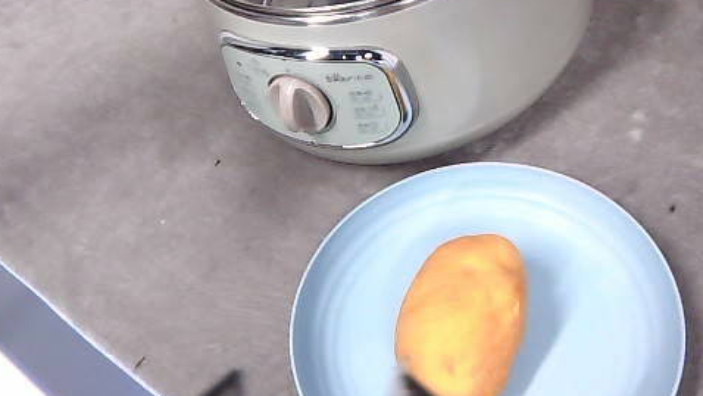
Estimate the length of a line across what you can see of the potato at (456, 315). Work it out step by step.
Actual size ≈ 6.1 cm
Edge pixels: (405, 297), (522, 339)
Apparent size = √((522 - 405)² + (339 - 297)²) = 124 px
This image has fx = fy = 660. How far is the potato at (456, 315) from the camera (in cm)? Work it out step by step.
Distance = focal length × actual size / apparent size = 660 × 6.1 / 124 = 32.5 cm
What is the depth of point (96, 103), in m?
0.57
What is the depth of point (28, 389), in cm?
44.5
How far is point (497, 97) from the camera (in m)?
0.38
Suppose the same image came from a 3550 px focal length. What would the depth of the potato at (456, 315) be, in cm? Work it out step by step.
Distance = focal length × actual size / apparent size = 3550 × 6.1 / 124 = 174.6 cm
